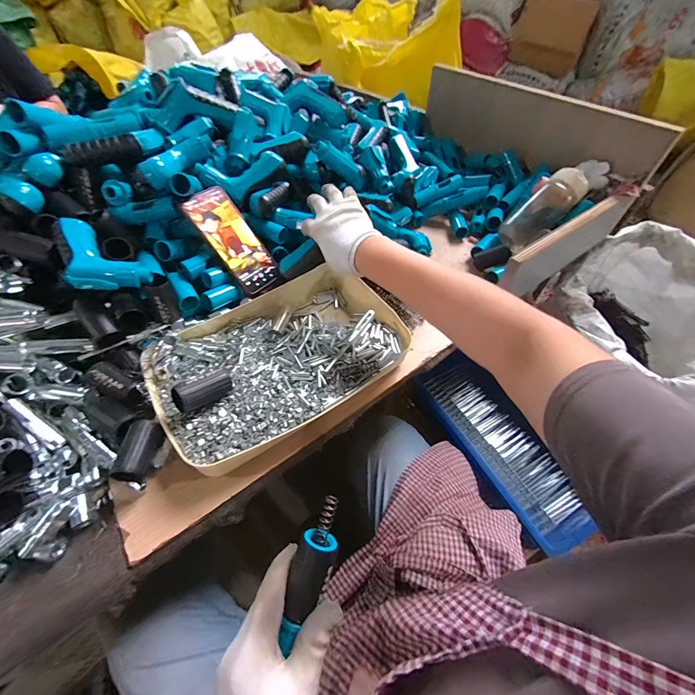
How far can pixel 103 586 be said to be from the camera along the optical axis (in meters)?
0.318

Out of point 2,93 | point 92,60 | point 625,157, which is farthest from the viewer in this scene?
point 92,60

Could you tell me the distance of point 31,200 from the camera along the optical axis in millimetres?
407

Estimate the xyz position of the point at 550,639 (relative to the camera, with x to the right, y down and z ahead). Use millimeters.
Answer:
(118, 170, 183)

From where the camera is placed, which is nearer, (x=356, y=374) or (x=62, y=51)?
(x=356, y=374)

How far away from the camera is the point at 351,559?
46.6 centimetres

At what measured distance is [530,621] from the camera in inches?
7.78

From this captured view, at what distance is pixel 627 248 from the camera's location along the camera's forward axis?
2.493 feet

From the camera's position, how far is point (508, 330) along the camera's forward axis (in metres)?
0.302

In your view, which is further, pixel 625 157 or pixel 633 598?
pixel 625 157

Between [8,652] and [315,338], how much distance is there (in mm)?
448

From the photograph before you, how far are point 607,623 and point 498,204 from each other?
0.708 metres

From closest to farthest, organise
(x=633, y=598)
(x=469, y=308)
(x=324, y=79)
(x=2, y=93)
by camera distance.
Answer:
(x=633, y=598)
(x=469, y=308)
(x=324, y=79)
(x=2, y=93)

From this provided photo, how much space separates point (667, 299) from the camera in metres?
0.781

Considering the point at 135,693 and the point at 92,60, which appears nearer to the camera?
the point at 135,693

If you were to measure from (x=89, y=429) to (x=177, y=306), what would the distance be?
18.7 cm

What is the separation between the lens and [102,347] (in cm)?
41.1

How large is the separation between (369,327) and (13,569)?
48.0 centimetres

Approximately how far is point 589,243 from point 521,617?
0.733 m

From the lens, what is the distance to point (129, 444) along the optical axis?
0.353 metres

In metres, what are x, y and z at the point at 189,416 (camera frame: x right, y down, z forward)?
(-0.187, 0.082, 0.374)

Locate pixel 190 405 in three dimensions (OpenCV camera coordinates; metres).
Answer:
(-0.178, 0.066, 0.357)

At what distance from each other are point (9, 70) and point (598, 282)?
5.717ft
